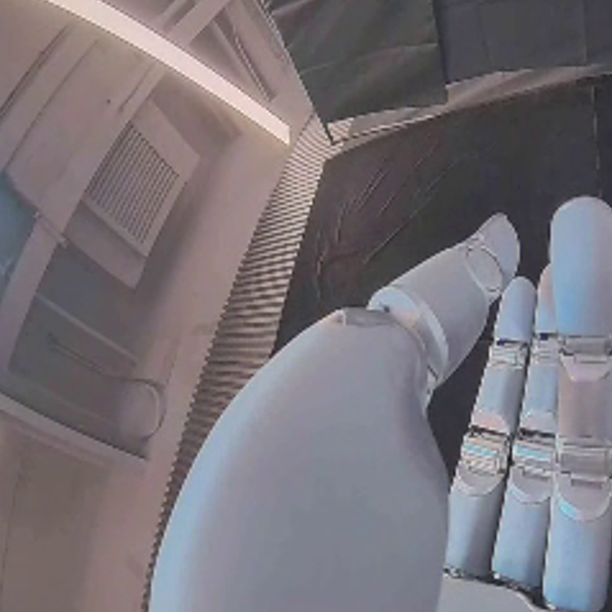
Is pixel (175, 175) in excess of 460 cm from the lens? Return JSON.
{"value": false}
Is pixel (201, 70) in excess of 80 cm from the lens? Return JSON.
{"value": true}
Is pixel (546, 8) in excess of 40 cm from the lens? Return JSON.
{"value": true}
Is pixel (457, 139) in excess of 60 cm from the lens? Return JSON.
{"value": true}
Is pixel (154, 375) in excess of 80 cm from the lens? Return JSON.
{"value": true}
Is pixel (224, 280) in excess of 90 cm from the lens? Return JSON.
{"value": true}
